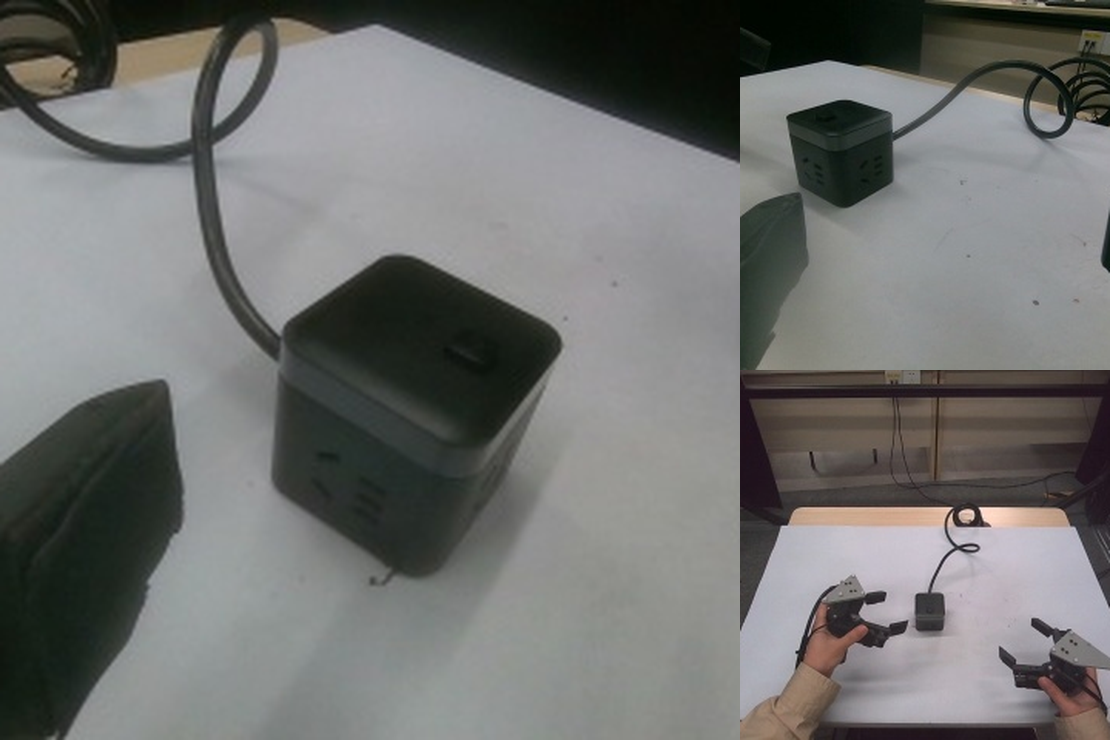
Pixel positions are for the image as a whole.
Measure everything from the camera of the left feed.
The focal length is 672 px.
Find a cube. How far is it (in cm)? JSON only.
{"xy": [407, 406], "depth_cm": 15.4}
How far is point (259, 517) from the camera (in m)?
0.19
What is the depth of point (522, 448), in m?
0.23
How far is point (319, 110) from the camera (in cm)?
41.4
